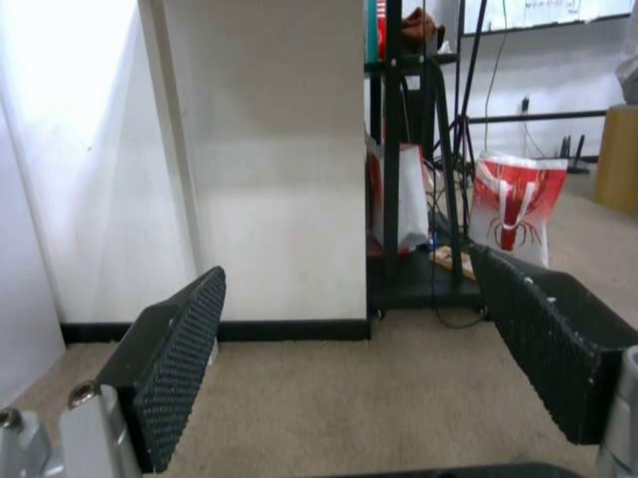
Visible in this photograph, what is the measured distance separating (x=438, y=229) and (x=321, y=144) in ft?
2.315

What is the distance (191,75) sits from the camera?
76.6cm

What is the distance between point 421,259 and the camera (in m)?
1.141

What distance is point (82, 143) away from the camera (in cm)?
83.0

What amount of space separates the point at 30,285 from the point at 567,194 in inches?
104.59

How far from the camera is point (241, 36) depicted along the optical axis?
738mm

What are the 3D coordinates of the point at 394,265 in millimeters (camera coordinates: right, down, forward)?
(227, 45, 1008)

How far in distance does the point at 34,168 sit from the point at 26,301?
10.56 inches

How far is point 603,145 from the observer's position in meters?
1.810

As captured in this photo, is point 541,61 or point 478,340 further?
point 541,61

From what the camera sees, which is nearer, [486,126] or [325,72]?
[325,72]

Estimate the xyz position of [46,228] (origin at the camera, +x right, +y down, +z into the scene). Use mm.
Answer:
(-777, -39, 900)

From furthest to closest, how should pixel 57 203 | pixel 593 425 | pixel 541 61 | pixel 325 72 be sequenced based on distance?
pixel 541 61 > pixel 57 203 > pixel 325 72 > pixel 593 425

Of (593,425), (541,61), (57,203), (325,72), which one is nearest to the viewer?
(593,425)

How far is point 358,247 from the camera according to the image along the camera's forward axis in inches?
34.23

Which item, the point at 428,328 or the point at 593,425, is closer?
the point at 593,425

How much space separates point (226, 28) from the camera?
2.411ft

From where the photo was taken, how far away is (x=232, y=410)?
2.462 feet

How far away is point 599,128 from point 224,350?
10.424ft

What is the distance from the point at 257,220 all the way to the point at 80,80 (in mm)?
506

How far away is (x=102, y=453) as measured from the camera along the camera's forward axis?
6.3cm

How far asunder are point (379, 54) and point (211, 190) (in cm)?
53.9

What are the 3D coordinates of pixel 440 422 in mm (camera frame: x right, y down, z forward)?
(254, 280, 687)
